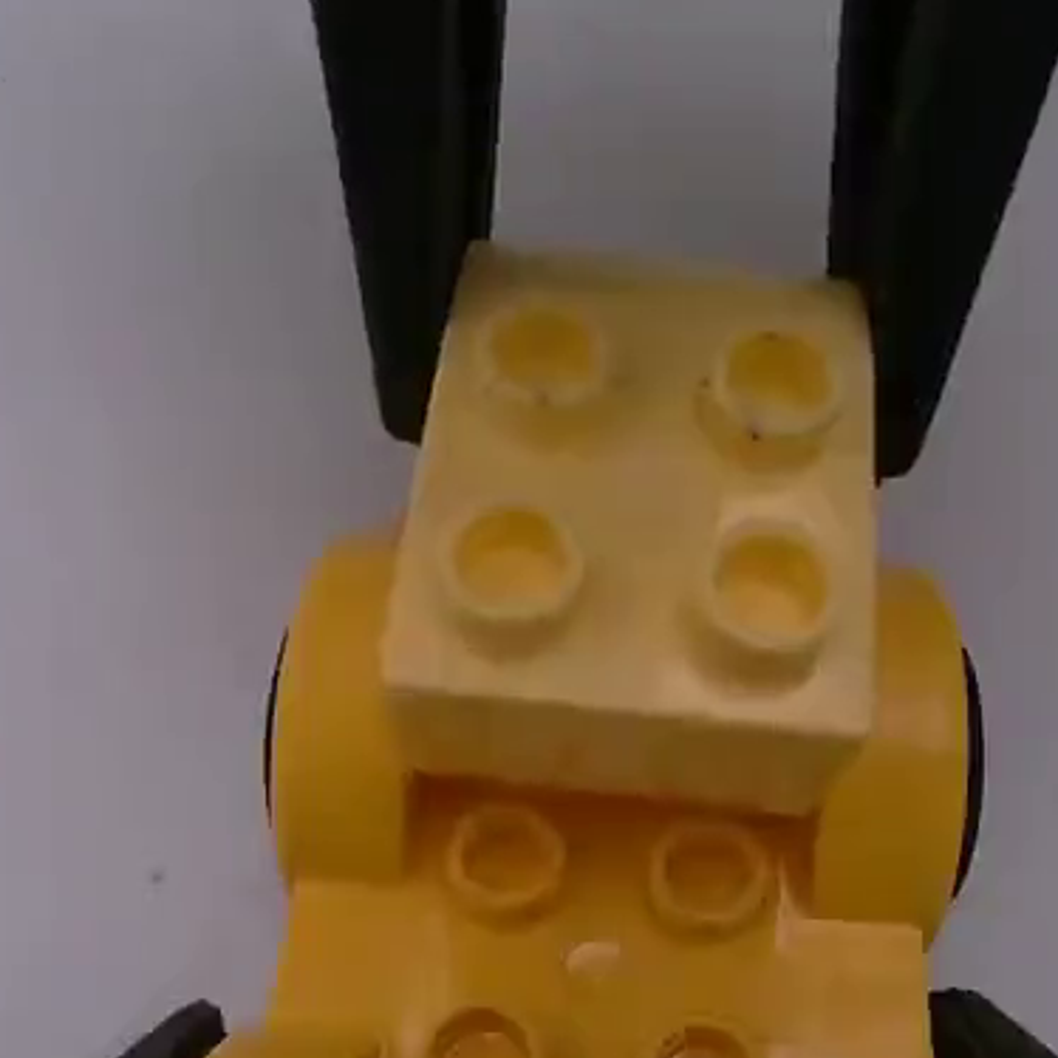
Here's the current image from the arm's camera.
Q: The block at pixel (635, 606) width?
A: 3.2 cm
